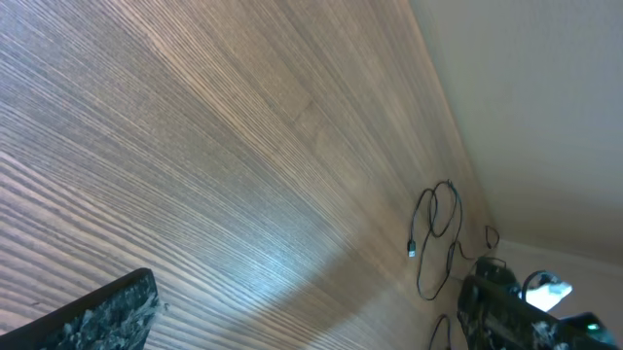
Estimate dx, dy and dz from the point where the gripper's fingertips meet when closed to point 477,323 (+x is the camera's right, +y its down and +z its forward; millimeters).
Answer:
(46, 6, -10)

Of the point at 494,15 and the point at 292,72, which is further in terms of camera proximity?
the point at 494,15

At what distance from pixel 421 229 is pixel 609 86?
378 mm

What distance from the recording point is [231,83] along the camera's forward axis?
30.6 centimetres

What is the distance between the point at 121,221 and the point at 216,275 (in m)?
0.11

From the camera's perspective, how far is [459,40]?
21.35 inches

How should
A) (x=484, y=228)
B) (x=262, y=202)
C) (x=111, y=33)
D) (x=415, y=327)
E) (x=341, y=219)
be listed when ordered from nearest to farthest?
1. (x=111, y=33)
2. (x=262, y=202)
3. (x=341, y=219)
4. (x=415, y=327)
5. (x=484, y=228)

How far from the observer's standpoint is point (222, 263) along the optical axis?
31.9 centimetres

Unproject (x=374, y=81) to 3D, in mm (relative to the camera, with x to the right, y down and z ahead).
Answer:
(92, -142, 469)

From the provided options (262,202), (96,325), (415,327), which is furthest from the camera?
(415,327)

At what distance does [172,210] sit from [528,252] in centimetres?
113.1

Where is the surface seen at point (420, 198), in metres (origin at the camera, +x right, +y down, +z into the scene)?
(0.209, 0.044, 0.610)

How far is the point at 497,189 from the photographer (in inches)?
33.13

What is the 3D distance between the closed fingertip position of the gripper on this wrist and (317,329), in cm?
38.4

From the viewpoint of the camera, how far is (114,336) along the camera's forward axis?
79 mm

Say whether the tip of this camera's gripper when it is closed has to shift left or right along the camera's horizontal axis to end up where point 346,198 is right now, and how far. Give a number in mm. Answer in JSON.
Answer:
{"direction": "right", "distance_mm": 49}

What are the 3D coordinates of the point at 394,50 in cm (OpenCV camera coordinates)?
(13.1, -20.0, 49.8)

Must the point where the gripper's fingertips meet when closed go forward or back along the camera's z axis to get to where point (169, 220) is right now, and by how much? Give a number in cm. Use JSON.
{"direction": "forward", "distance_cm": 18.2}

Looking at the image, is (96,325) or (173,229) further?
(173,229)

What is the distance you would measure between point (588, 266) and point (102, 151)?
1212mm

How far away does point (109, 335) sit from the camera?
0.08 metres

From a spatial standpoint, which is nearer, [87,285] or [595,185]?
[87,285]

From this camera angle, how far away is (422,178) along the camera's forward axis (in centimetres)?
61.1

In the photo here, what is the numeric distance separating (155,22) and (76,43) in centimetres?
6.0

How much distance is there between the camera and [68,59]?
0.22 metres

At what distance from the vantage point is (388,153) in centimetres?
51.7

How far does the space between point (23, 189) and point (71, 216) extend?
0.03 meters
